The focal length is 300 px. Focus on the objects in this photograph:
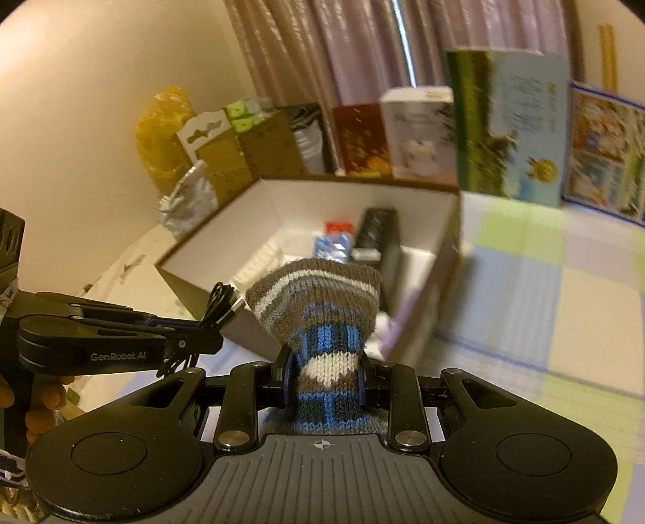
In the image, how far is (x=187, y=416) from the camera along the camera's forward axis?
0.066 m

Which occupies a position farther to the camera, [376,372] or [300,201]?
[300,201]

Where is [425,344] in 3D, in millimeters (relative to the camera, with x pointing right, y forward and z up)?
(106, 294, -68)

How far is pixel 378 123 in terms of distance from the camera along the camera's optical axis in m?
0.530

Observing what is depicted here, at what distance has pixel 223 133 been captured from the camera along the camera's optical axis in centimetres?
127.4

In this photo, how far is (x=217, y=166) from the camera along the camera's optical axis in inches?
45.10

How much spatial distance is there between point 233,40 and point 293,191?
5.667 feet

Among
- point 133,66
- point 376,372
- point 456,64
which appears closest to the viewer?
point 376,372

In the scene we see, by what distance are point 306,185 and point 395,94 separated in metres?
0.253

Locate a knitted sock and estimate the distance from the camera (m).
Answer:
(318, 306), 0.125 m

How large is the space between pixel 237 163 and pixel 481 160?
936 millimetres

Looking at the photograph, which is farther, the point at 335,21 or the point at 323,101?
the point at 323,101

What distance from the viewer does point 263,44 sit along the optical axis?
1.413m

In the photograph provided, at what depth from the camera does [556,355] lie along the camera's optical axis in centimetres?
25.6

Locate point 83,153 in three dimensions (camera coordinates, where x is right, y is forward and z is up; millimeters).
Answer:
(-1195, 1056, 625)

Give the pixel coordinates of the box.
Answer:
[448, 257]

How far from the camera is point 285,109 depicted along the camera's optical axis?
60.04 inches

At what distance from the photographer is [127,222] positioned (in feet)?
4.554

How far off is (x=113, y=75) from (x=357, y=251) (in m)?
1.650
